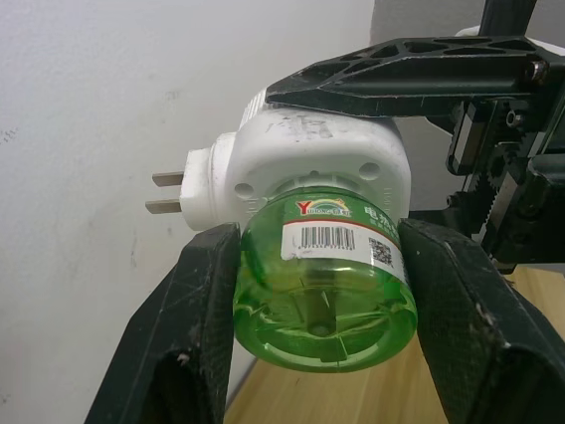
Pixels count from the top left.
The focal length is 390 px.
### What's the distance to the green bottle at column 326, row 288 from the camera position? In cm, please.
~7.7 cm.

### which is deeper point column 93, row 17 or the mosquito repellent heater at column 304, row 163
Point column 93, row 17.

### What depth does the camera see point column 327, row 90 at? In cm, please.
~10.1 cm.

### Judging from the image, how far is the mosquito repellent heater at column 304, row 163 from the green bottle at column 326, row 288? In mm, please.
~34 mm.

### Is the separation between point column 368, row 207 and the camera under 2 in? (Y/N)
N.

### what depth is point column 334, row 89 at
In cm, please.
~10.1 cm.

